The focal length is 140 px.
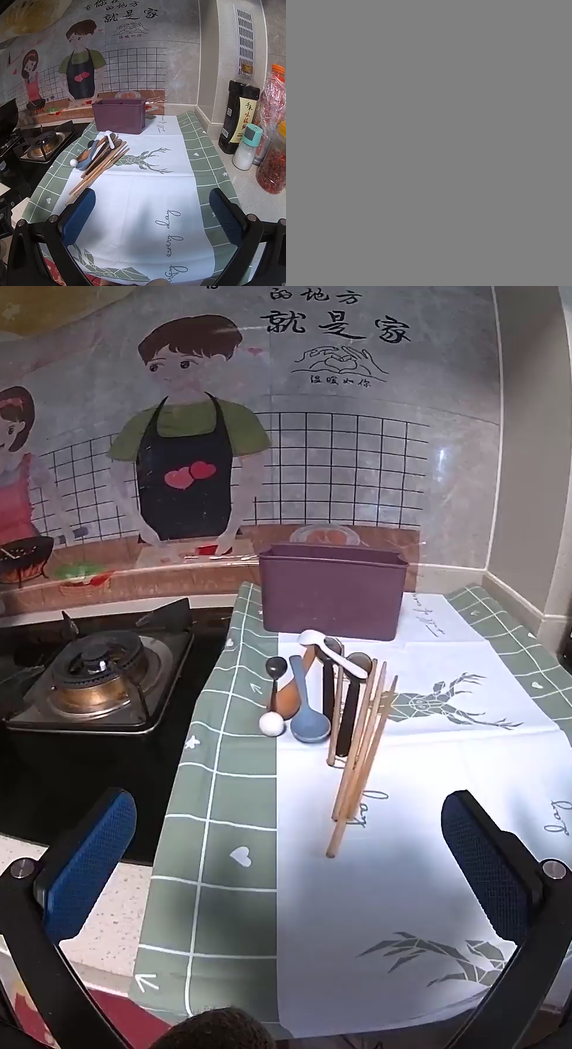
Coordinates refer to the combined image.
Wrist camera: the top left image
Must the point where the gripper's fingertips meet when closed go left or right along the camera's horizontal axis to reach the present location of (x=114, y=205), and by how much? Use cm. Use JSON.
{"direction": "left", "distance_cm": 6.6}

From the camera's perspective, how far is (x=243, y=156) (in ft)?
0.892

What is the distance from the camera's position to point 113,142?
0.420 metres

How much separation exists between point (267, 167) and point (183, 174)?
0.215 m

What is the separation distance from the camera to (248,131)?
248 mm

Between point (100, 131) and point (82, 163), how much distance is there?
0.621 ft

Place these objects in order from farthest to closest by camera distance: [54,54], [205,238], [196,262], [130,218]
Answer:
[54,54] > [130,218] > [205,238] > [196,262]

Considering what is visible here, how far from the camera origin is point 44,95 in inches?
23.65

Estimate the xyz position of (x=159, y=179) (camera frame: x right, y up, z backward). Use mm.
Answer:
(34, -78, -281)

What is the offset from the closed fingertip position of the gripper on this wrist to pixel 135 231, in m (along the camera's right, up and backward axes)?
(-0.025, -0.101, -0.059)

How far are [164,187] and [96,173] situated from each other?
15.6cm

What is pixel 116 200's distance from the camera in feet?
0.799

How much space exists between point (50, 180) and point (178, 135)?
0.407 metres

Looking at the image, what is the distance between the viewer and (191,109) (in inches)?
22.43

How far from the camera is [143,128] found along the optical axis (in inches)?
19.74

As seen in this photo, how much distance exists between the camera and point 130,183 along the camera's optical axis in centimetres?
27.8

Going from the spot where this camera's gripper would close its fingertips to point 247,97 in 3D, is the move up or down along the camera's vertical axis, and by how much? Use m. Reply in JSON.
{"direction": "up", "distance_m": 0.163}

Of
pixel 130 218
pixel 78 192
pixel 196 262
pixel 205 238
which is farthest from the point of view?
pixel 78 192

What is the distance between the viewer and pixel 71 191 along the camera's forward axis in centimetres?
25.4

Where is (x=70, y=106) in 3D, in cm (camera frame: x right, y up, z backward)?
(-38.8, 19.6, -63.1)

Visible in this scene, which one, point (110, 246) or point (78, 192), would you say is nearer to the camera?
point (110, 246)

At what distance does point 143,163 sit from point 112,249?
8.63 inches

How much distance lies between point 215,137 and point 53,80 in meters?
0.813

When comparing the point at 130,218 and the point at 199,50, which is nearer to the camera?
the point at 130,218

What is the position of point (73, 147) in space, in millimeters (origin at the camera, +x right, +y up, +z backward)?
(-216, -13, -384)

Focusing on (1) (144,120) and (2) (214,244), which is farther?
(1) (144,120)

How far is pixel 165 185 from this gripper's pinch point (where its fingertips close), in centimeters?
15.3
